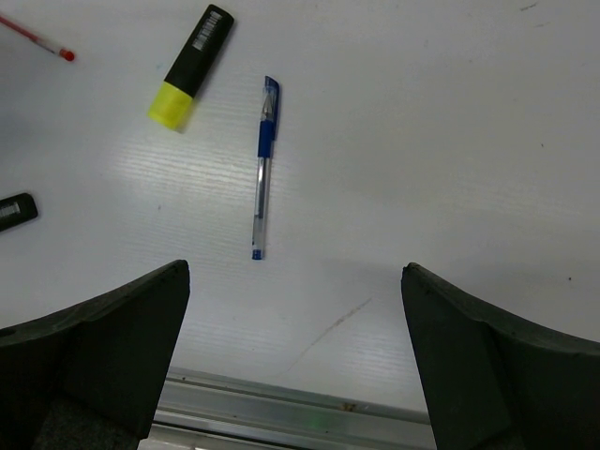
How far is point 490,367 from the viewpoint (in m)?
0.076

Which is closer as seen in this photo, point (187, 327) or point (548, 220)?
point (548, 220)

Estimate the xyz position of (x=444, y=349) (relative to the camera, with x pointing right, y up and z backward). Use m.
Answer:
(0.038, -0.035, -0.101)

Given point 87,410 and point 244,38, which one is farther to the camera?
point 244,38

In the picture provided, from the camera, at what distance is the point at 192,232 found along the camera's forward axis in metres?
0.312

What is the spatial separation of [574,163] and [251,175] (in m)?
0.255

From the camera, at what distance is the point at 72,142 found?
31.8 centimetres

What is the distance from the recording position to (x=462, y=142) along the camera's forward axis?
0.290 m

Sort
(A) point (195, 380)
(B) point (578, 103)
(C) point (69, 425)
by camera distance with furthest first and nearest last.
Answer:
1. (A) point (195, 380)
2. (B) point (578, 103)
3. (C) point (69, 425)

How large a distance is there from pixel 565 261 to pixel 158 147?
344 mm

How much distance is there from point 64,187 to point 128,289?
271mm

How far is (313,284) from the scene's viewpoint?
305 mm

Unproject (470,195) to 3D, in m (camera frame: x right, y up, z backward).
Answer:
(0.129, 0.021, -0.291)

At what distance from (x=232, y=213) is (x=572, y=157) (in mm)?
274

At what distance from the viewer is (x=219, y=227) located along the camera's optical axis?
310 mm

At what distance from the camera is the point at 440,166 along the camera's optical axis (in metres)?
0.292

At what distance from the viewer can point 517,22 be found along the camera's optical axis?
0.927 feet

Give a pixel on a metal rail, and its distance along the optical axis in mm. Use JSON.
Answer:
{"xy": [309, 412], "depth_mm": 321}
